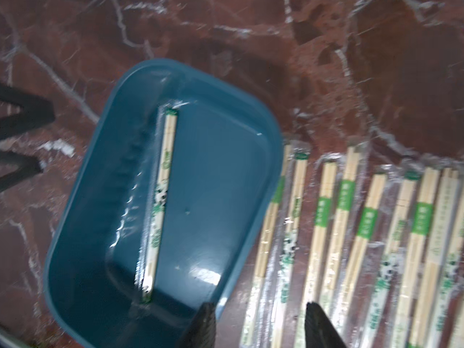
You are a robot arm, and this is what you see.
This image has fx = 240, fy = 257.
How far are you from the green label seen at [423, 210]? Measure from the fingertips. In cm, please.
20 centimetres
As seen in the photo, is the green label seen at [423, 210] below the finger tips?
no
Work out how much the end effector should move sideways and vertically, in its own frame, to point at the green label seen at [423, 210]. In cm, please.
right: 15 centimetres / down: 4 centimetres
